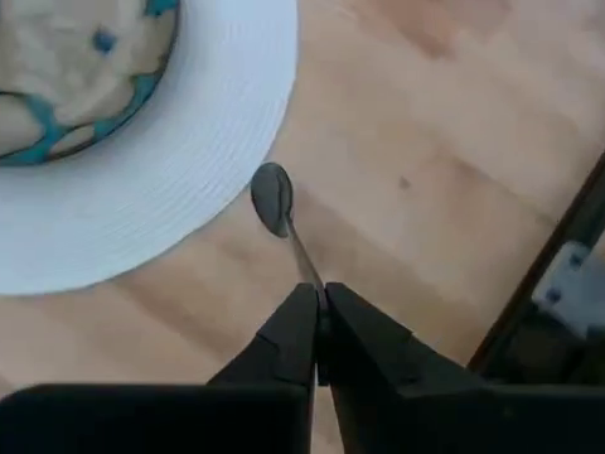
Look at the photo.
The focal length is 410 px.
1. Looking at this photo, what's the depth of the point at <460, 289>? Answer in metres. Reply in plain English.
Seen from the camera, the point at <460, 289> lies at a depth of 0.306 metres.
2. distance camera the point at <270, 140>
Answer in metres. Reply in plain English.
Along the camera's viewing axis, the point at <270, 140> is 0.288 metres out.
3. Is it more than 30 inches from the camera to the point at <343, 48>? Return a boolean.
False
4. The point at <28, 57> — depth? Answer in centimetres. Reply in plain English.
The camera is separated from the point at <28, 57> by 26.2 centimetres.
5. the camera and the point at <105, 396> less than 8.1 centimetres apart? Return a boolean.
True
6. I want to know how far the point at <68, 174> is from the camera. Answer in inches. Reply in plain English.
The point at <68, 174> has a depth from the camera of 10.4 inches.
